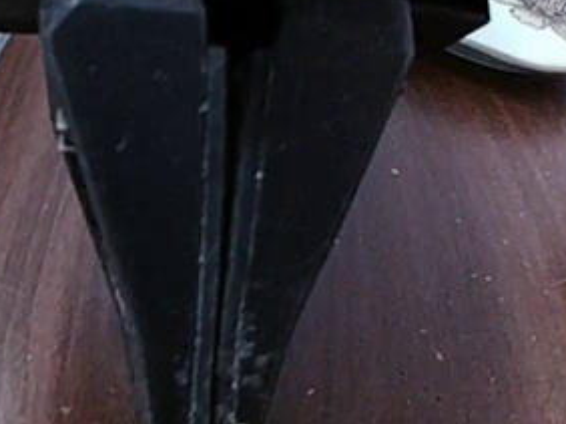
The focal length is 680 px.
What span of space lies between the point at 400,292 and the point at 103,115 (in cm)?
16.1

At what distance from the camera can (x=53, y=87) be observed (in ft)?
0.261

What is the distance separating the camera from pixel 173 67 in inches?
3.07

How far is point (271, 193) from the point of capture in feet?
0.283

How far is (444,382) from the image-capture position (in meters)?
0.200

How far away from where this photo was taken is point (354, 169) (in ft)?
0.289

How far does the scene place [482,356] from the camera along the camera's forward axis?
8.30 inches

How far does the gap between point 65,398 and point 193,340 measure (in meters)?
0.090

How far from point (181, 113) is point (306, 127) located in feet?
0.052

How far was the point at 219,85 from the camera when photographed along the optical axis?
0.274 ft

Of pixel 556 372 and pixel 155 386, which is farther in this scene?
pixel 556 372

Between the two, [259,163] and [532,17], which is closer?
[259,163]

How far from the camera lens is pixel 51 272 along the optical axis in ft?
0.621

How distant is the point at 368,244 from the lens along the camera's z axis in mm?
234

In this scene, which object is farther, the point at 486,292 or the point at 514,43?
the point at 514,43

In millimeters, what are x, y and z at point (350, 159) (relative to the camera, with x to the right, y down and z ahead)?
(9, -7, 88)

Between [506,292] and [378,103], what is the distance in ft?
0.556

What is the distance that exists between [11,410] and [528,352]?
16.2cm

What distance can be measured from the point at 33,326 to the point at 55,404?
2.5 centimetres

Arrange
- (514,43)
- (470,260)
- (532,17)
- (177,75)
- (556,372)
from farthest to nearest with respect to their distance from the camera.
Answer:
(532,17)
(514,43)
(470,260)
(556,372)
(177,75)

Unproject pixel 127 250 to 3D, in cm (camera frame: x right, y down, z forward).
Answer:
(-1.9, 0.5, 8.3)

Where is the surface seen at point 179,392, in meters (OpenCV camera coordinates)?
(-0.014, 0.025, 0.091)

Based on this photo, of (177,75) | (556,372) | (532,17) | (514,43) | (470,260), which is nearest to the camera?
(177,75)
